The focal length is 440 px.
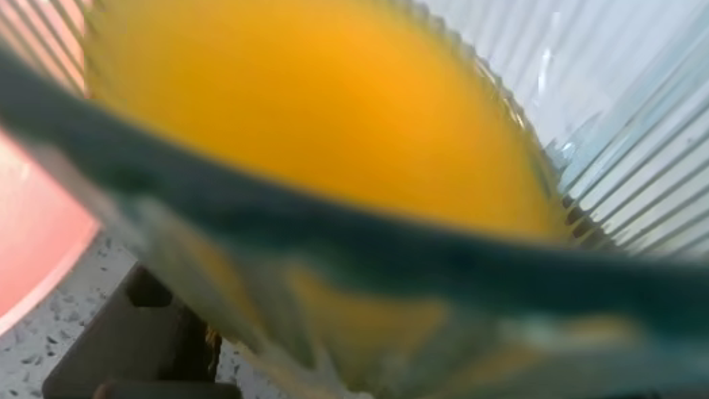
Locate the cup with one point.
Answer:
(669, 177)

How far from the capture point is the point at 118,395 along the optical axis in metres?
0.060

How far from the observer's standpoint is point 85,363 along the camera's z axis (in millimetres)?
66

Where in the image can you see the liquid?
(317, 96)

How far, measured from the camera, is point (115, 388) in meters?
0.060

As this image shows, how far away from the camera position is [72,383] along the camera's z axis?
2.48 inches

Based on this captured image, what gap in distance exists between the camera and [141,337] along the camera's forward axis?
7.2 cm

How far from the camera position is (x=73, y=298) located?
15.1 centimetres

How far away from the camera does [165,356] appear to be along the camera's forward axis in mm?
70
